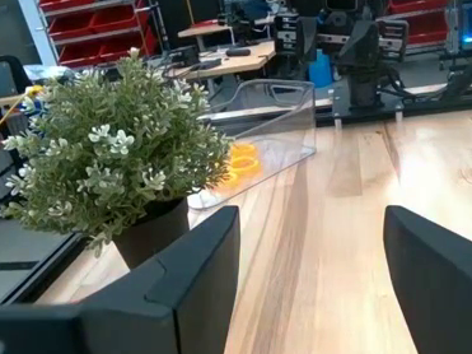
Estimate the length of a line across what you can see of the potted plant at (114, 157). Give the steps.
True span: about 15.8 cm
Edge pixels: (71, 232), (161, 76)
Span in pixels = sqrt((161 - 71)^2 + (232 - 76)^2) = 180 px
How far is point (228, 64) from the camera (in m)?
2.115
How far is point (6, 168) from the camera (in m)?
2.723
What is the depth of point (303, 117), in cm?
71.3
